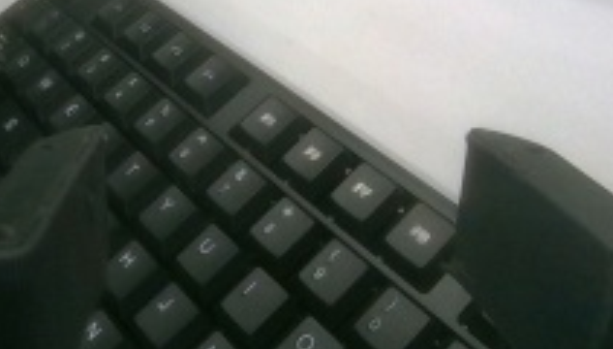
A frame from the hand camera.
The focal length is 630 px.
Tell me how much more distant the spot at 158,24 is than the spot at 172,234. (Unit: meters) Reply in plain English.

The spot at 158,24 is 0.044 m farther back.

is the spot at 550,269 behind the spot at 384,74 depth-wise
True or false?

False

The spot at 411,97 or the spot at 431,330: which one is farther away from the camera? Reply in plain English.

That's the spot at 411,97.

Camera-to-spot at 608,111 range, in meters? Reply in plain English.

Approximately 0.204 m.

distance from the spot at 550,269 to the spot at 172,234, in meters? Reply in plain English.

approx 0.116 m

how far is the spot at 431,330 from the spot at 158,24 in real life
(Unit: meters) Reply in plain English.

They're about 0.139 m apart.

